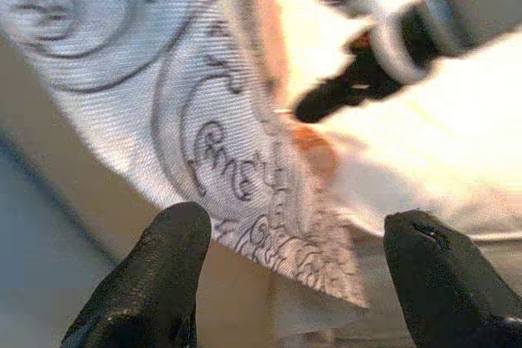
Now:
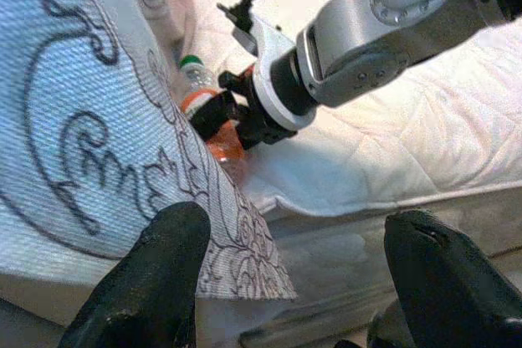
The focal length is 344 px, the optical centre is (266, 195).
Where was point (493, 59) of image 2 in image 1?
out of view
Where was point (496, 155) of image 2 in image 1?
out of view
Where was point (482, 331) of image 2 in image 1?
on the gripper
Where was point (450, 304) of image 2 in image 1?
on the gripper
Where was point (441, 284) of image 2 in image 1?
on the gripper
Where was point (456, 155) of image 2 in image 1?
out of view
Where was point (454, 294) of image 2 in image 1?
on the gripper
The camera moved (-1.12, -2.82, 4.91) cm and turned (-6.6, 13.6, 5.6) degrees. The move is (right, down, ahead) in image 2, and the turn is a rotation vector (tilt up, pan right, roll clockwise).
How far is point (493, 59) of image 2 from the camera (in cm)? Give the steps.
In image 1: out of view, so can't triangulate
Estimated depth ~ 45.5 cm
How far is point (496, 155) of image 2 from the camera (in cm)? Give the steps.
In image 1: out of view, so can't triangulate
Estimated depth ~ 39.8 cm
